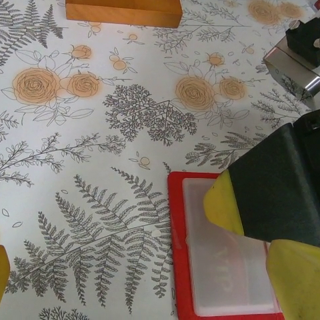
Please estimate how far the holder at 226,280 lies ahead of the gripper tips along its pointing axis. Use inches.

2.3 inches

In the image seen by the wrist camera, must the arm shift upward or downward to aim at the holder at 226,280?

down

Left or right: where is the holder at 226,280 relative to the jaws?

right

